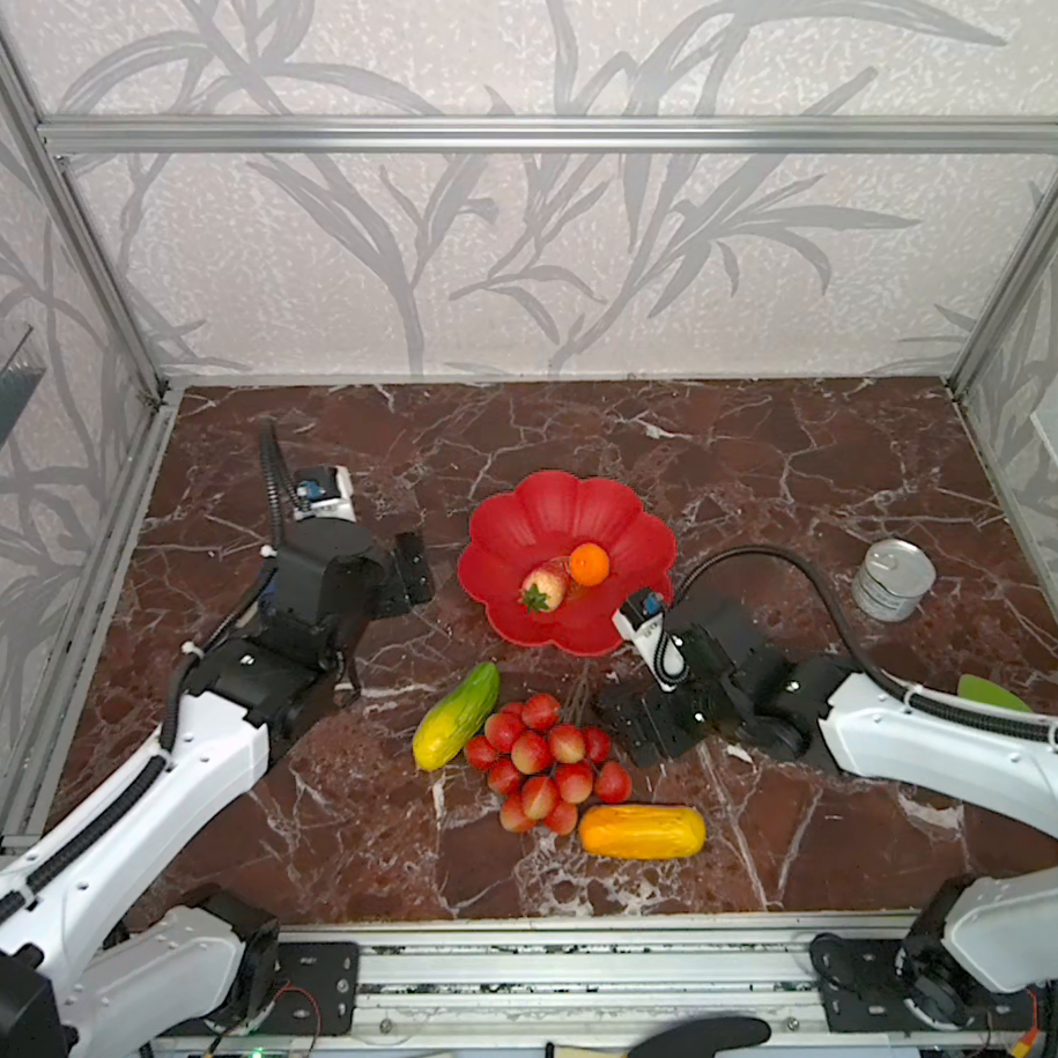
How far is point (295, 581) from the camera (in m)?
0.604
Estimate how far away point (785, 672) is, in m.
0.694
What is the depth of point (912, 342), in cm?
124.0
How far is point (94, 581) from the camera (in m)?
1.078
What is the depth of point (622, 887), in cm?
81.4
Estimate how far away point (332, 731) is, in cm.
91.1
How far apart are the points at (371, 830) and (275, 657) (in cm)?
33.2
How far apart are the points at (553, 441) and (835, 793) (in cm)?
55.1
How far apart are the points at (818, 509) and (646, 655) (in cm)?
41.6
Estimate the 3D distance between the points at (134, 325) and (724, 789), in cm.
95.8
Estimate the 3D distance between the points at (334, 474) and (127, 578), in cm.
45.1
